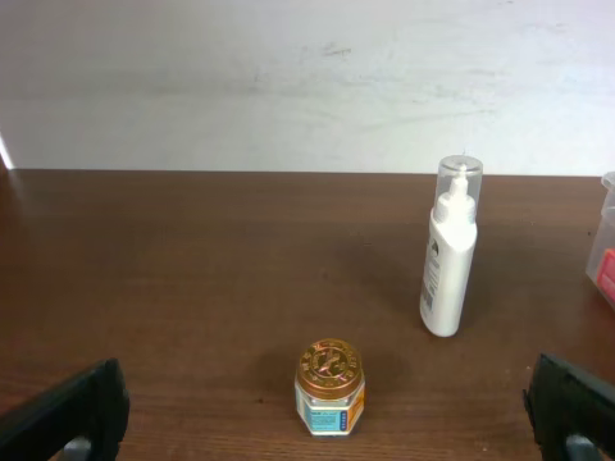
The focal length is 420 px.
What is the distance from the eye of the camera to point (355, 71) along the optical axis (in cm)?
56.1

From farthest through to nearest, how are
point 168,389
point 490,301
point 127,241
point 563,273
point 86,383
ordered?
point 127,241, point 563,273, point 490,301, point 168,389, point 86,383

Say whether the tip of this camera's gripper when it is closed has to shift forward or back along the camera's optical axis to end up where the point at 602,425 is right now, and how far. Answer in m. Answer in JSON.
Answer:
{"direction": "back", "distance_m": 0.028}

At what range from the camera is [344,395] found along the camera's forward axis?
0.812 ft

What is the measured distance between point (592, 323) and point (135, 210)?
52.8 cm

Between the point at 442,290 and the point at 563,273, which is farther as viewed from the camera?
the point at 563,273

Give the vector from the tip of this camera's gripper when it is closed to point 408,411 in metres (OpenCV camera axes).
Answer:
(0.064, 0.090, 0.185)

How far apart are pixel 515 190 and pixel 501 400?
0.370 m

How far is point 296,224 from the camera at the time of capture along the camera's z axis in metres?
0.506

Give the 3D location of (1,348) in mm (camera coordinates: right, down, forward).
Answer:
(-249, 97, 354)

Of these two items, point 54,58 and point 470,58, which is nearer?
point 470,58

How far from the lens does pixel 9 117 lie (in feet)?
2.180

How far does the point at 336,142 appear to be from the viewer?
2.024 ft

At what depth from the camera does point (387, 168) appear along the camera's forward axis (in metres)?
0.627

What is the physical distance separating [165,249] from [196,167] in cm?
22.7

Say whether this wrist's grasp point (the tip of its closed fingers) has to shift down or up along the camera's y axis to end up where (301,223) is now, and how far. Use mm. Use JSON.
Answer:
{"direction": "up", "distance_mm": 43}

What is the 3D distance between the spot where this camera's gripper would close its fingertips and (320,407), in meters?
0.173

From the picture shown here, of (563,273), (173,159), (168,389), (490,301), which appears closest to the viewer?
(168,389)

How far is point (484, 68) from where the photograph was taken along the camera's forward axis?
537 mm

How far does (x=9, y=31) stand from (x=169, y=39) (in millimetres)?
229

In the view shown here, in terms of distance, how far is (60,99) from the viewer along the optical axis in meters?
0.638

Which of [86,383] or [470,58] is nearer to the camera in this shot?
[86,383]

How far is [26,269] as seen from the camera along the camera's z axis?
1.482 feet

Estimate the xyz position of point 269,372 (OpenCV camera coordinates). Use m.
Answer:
(-0.028, 0.107, 0.316)

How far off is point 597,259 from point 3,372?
0.521 metres

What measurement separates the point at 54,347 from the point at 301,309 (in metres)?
0.205

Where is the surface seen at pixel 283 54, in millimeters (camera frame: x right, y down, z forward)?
(-31, -238, 563)
